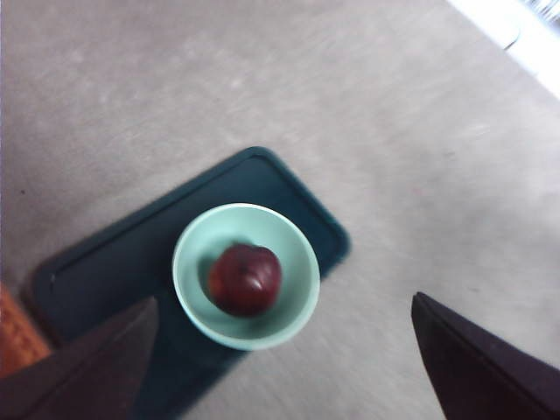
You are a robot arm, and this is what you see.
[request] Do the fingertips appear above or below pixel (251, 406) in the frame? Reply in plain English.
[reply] The fingertips appear above pixel (251, 406) in the frame.
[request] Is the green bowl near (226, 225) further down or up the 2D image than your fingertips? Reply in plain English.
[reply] In the 2D image, the green bowl near (226, 225) appears further up.
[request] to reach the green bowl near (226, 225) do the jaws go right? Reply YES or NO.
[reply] NO
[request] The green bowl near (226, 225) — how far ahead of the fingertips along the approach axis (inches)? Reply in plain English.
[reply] Projected onto the approach axis, the distance from the fingertips to the green bowl near (226, 225) comes to 9.1 in.
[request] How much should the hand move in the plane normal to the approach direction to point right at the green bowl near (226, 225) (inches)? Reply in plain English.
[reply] To center the green bowl near (226, 225) on the tool axis, the gripper moves 2.2 in left and 2.7 in down.
